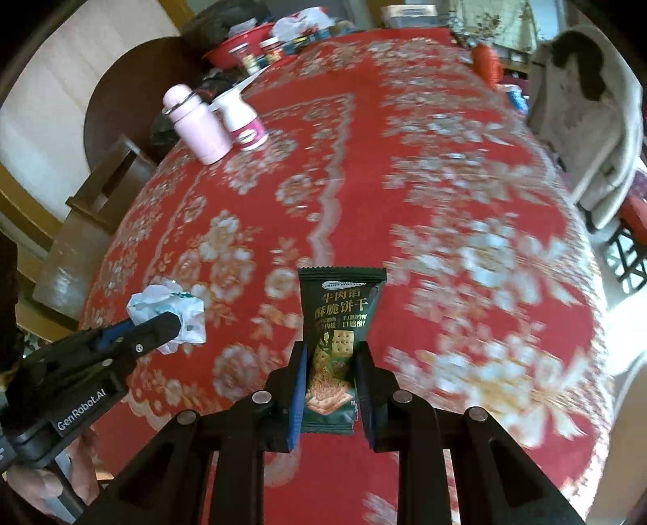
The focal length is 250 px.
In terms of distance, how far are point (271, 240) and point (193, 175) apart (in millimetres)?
291

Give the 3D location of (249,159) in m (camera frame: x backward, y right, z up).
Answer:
(-0.331, -0.115, 0.193)

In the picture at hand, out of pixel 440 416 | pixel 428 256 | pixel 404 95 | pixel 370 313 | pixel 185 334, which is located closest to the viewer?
pixel 440 416

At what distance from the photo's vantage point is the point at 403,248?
18.8 cm

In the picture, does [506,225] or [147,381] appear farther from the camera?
[147,381]

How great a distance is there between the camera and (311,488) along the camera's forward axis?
0.423 ft

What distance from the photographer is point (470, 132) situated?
23.0 centimetres

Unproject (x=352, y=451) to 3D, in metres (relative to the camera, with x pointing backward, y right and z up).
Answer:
(-0.135, 0.017, -0.106)

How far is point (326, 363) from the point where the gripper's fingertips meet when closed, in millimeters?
21

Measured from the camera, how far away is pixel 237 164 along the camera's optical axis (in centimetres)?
33.6

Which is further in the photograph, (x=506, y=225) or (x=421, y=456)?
(x=506, y=225)

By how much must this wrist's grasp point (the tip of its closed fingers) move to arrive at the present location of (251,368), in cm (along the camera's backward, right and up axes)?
(-5.3, -5.9, -2.8)

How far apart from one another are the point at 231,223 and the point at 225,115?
0.627ft

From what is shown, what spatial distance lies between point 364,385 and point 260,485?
5.4cm

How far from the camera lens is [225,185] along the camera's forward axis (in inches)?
12.43

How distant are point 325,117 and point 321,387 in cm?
38.4

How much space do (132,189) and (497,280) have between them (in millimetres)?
1124

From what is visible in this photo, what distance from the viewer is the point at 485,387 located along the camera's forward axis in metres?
0.13

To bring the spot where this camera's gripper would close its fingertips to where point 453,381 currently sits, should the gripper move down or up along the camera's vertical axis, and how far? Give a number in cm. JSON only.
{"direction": "down", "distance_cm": 2.4}

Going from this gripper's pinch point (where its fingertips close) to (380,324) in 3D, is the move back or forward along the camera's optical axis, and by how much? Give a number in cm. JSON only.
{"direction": "forward", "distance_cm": 3.9}

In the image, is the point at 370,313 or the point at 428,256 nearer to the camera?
the point at 370,313

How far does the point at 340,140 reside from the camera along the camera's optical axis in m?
0.28

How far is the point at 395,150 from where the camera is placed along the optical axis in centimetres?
24.6

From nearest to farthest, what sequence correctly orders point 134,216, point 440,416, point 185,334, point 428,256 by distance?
point 440,416 < point 185,334 < point 428,256 < point 134,216

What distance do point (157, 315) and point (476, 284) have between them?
0.22 meters

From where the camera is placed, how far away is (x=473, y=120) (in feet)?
0.79

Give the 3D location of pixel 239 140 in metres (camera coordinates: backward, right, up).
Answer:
(-0.326, -0.133, 0.229)
